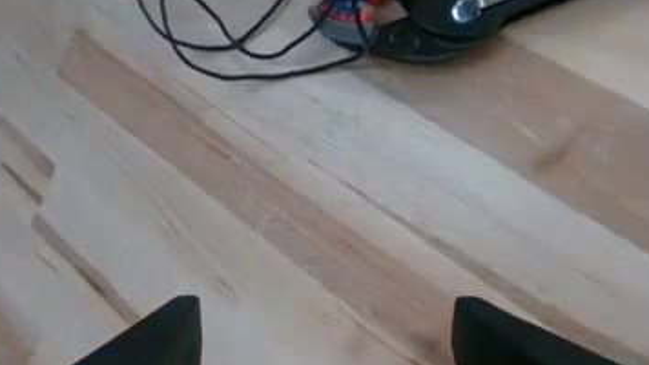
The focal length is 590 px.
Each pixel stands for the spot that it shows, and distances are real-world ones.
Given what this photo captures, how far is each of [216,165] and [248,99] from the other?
37mm

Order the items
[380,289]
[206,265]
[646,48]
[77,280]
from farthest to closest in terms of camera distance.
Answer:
1. [77,280]
2. [206,265]
3. [380,289]
4. [646,48]

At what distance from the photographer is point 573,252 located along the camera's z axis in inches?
9.16

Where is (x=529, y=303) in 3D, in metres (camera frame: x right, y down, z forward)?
(0.080, 0.048, 0.237)

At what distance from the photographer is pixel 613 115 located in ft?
0.757

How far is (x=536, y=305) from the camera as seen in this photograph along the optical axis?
23.6 centimetres

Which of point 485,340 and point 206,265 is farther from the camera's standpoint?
point 206,265

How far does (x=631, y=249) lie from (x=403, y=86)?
10.9cm

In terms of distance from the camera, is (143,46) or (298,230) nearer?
(298,230)

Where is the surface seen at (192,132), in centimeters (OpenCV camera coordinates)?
(-6.9, -2.6, 30.2)

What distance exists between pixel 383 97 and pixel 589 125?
0.270 feet

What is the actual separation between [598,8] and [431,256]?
11.4 cm

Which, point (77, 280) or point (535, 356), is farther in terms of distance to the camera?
point (77, 280)

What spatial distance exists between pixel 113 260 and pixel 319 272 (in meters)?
0.124

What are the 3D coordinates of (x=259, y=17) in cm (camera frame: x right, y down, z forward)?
(-3.2, -8.0, 29.0)

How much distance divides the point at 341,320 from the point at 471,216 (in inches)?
2.89

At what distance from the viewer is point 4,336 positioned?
0.348 metres

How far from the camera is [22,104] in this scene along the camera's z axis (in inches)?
13.83

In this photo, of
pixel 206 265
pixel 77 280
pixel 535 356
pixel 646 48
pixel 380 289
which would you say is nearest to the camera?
pixel 535 356

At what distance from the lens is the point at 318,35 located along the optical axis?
278 millimetres

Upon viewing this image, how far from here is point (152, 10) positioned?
1.038 ft

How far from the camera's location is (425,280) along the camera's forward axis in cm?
25.3

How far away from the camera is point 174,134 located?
306mm
